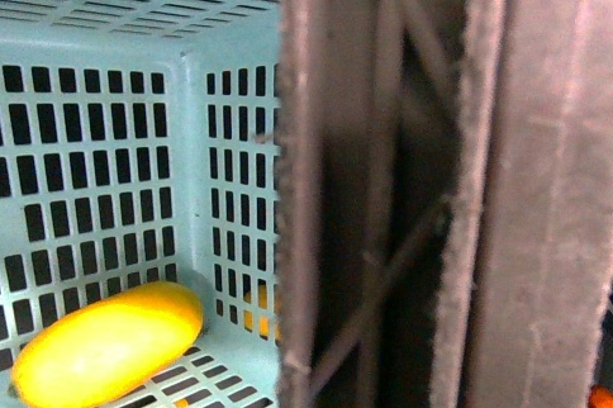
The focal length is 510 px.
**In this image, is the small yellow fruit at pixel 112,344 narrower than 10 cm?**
Yep.

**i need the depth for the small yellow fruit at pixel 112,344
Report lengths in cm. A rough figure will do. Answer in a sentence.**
From the viewpoint of this photo, the small yellow fruit at pixel 112,344 is 28 cm away.

